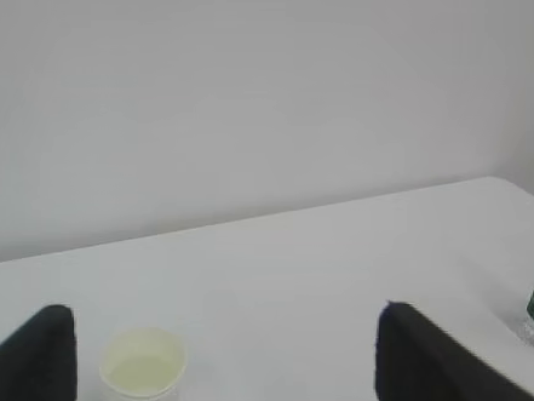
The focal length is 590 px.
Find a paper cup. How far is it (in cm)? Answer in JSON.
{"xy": [144, 361], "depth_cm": 50.5}
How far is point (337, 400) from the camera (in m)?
0.558
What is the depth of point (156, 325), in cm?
62.8
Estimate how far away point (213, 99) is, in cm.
70.9
